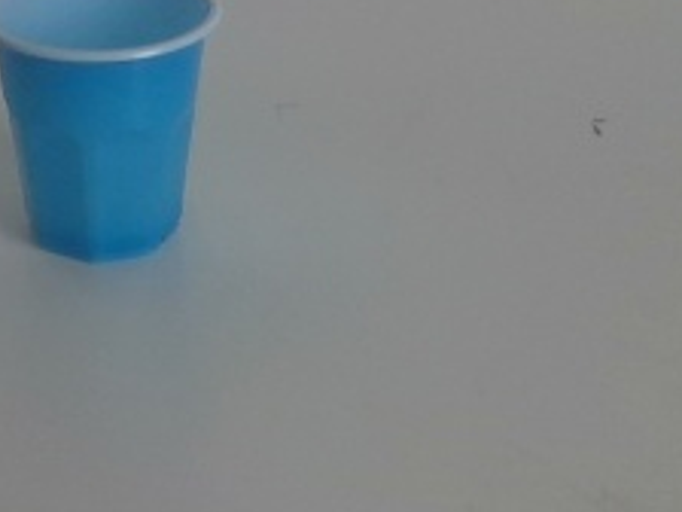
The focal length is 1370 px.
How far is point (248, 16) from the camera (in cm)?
61.0
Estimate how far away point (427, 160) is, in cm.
50.0
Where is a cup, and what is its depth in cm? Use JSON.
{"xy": [98, 25], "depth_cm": 44.7}
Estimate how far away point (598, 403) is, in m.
0.378
